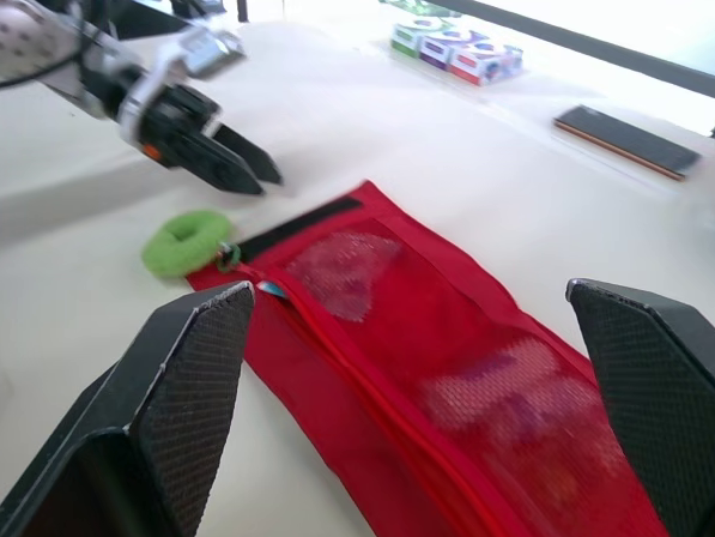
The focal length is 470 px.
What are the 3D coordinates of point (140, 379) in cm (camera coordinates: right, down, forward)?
(-2.9, 1.5, 6.2)

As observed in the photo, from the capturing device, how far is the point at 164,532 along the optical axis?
6.4 cm

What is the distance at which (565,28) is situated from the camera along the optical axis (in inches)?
30.77

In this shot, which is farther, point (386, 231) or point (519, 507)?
point (386, 231)

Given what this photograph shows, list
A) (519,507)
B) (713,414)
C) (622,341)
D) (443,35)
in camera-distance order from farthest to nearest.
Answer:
(443,35) → (519,507) → (622,341) → (713,414)

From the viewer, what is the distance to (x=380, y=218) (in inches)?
15.46

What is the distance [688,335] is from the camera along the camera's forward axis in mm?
68

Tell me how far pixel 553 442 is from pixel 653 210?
29.9 centimetres

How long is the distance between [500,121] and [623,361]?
530 millimetres

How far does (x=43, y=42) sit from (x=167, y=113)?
3.56 inches

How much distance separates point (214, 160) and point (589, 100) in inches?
20.07

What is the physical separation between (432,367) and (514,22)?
30.57 inches

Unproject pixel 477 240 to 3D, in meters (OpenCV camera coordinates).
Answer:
(0.099, -0.023, 0.387)

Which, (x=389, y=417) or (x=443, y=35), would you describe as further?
(x=443, y=35)

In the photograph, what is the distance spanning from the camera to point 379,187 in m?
0.43

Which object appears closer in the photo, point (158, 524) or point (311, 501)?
point (158, 524)

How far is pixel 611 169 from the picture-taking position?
1.618ft

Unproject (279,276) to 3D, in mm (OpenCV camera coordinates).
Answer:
(-56, 6, 336)

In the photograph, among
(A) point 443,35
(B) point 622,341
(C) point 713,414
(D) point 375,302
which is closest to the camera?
(C) point 713,414

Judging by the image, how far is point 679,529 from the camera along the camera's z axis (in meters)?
0.07

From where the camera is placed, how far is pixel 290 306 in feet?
1.06

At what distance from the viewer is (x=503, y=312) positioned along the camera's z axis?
0.32 m

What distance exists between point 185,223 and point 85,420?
33.1cm
